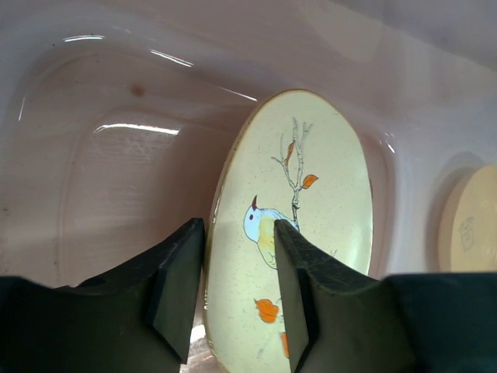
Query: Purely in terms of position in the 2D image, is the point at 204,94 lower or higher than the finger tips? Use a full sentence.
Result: In the 2D image, the point at 204,94 appears higher than the finger tips.
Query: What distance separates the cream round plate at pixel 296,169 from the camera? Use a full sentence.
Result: The distance between the lens and the cream round plate at pixel 296,169 is 7.0 inches.
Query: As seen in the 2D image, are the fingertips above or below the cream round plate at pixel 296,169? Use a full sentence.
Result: In the 2D image, the fingertips are below the cream round plate at pixel 296,169.
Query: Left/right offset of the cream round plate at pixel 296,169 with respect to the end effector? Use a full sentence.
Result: Laterally, the cream round plate at pixel 296,169 lies away from the gripper tips by 1.3 inches to the right.
